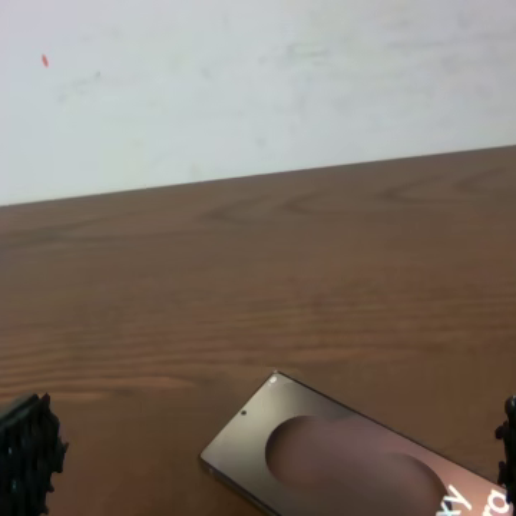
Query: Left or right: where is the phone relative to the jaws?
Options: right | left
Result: right
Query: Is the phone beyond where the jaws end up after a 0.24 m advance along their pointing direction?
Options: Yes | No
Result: No
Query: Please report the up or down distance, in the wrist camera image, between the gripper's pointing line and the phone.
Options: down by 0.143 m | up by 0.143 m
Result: down by 0.143 m
